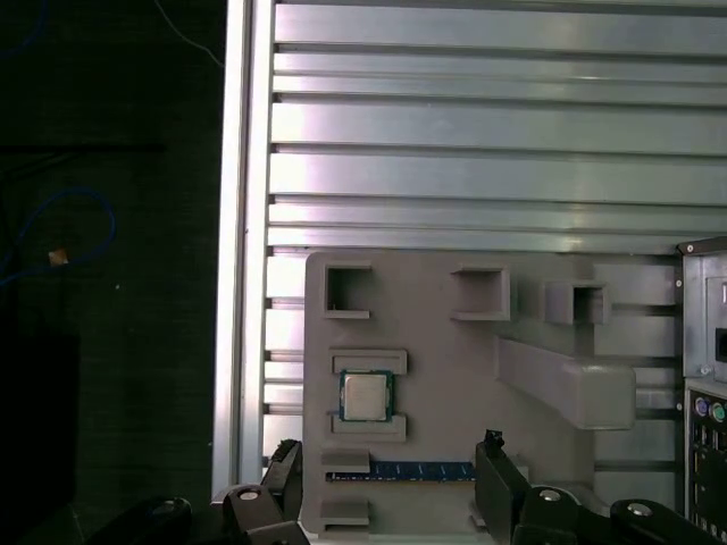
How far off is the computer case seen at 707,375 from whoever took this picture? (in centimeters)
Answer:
33 centimeters
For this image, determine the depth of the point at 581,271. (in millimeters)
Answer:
341 millimeters
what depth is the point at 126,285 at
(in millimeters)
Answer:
1198 millimeters
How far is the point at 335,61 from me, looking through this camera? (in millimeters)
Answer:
351 millimeters
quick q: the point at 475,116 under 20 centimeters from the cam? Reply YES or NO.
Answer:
NO
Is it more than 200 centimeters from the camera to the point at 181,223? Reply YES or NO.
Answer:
NO
